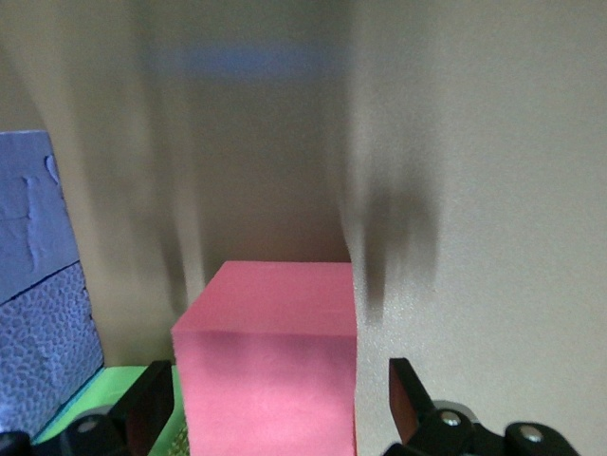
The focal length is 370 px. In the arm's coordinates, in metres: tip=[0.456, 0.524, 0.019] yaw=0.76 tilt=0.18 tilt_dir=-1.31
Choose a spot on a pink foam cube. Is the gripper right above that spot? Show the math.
Pink foam cube: at (270, 352)
Spot straight below the gripper: (281, 363)
Error right in the image ≈ 0.003 m
Error up in the image ≈ 0.033 m
Image right, in the arm's axes = (cos(yaw), sin(yaw)) = (cos(0.76), sin(0.76)) = (0.725, 0.689)
Image up, in the arm's axes = (-sin(yaw), cos(yaw)) = (-0.689, 0.725)
Move = error right × image right + error up × image up = 0.003 × (0.725, 0.689) + 0.033 × (-0.689, 0.725) = (-0.021, 0.026) m
Target = tip + move = (0.456, 0.524) + (-0.021, 0.026) = (0.435, 0.550) m
Length of the move = √((-0.021)² + 0.026²) = 0.033 m
Lined up (within 0.02 m)? 0.033 ≥ 0.02, so no
